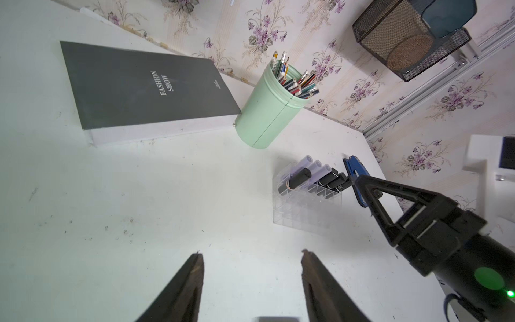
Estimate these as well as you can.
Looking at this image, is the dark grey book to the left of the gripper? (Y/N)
Y
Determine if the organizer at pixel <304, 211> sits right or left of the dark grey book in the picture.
Right
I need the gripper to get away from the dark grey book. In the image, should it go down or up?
Down
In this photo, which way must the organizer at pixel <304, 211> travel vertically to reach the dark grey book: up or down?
Up
